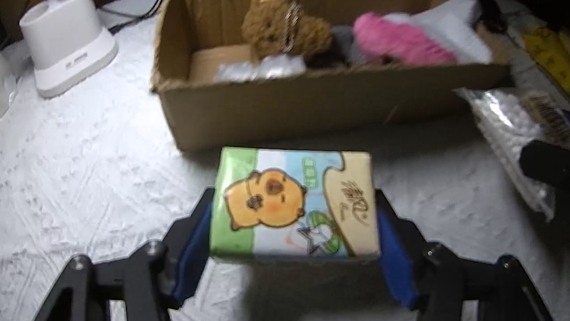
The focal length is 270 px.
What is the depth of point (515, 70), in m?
0.281
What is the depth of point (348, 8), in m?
0.243
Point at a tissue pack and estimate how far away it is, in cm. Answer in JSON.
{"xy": [294, 204], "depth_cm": 10.0}
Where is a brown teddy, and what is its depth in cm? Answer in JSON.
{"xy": [280, 24], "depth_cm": 20.2}
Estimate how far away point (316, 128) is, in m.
0.179
